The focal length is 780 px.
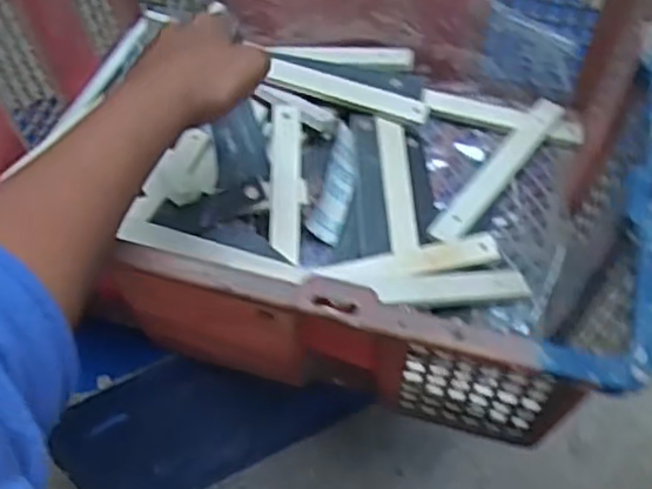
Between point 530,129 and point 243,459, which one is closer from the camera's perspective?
point 530,129

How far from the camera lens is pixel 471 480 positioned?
805 mm

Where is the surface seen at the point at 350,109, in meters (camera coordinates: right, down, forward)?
(0.020, -0.111, 0.640)

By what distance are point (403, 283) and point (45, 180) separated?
31.1 centimetres

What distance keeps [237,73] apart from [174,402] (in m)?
0.291

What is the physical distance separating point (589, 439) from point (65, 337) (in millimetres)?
661

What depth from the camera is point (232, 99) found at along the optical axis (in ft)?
1.393

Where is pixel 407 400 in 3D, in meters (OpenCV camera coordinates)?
(0.051, 0.098, 0.499)

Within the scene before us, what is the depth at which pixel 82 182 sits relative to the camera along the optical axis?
1.065 ft

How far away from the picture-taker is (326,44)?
0.684 meters

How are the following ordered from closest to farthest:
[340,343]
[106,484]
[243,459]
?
[340,343], [106,484], [243,459]

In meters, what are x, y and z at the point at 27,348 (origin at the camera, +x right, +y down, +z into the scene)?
(-0.104, 0.036, 0.267)

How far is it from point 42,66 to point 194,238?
224 mm

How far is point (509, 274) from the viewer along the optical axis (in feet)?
1.864

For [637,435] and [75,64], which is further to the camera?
[637,435]

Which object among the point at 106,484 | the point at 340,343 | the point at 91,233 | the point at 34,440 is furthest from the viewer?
the point at 106,484

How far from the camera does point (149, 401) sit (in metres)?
0.581

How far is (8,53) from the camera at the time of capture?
58.5cm

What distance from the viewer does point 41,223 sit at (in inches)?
11.85

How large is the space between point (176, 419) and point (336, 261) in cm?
18.9

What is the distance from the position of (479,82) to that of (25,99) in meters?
0.383

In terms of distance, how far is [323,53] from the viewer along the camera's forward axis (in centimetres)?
65.0

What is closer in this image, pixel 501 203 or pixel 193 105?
pixel 193 105
